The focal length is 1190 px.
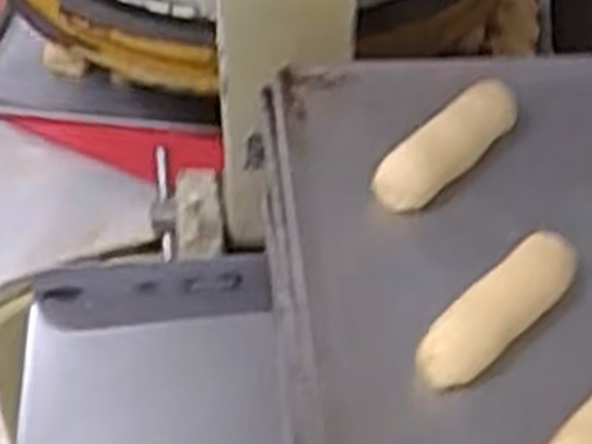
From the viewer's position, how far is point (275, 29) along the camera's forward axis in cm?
75.2

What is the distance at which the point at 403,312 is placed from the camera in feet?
1.716

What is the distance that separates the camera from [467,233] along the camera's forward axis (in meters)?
0.559

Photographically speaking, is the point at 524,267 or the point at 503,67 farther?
the point at 503,67

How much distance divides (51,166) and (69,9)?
0.421 ft

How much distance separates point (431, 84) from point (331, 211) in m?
0.107

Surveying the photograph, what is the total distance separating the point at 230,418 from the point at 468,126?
22.2cm

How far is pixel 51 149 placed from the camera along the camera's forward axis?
93.0 cm

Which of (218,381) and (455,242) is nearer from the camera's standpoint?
(455,242)

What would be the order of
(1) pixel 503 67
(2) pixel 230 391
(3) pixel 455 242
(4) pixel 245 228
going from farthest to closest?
1. (4) pixel 245 228
2. (2) pixel 230 391
3. (1) pixel 503 67
4. (3) pixel 455 242

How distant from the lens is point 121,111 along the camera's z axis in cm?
93.4

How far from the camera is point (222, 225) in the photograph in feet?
2.581

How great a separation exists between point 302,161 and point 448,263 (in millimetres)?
93

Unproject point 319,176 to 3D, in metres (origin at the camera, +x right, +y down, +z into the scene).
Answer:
(0.012, -0.022, 0.580)

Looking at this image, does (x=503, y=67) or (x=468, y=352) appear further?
(x=503, y=67)

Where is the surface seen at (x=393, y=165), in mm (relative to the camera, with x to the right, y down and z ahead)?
(46, -27, 565)

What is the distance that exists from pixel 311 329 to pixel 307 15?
0.287 metres

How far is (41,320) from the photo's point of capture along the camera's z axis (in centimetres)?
75.6

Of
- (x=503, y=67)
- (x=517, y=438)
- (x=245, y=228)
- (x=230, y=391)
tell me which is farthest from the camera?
(x=245, y=228)

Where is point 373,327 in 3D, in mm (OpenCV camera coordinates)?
(34, 46, 519)

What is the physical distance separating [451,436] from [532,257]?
0.307ft

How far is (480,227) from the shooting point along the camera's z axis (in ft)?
1.841

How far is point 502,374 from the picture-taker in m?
0.505
